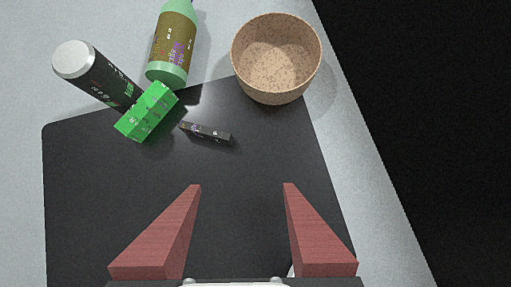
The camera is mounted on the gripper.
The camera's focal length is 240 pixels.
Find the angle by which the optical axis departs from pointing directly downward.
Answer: roughly 14°
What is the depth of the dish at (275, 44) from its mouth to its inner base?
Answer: roughly 4.9 centimetres
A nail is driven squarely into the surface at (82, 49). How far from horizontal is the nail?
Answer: roughly 89°
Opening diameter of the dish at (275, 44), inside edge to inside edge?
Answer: roughly 13.3 centimetres
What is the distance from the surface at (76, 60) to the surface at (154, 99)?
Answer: roughly 10.5 centimetres
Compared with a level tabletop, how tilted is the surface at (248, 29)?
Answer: roughly 87°
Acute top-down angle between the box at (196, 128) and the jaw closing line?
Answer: roughly 17°
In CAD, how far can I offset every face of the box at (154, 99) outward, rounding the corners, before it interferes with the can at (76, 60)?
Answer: roughly 0.8 centimetres
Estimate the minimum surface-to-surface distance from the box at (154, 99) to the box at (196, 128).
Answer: roughly 4.2 centimetres
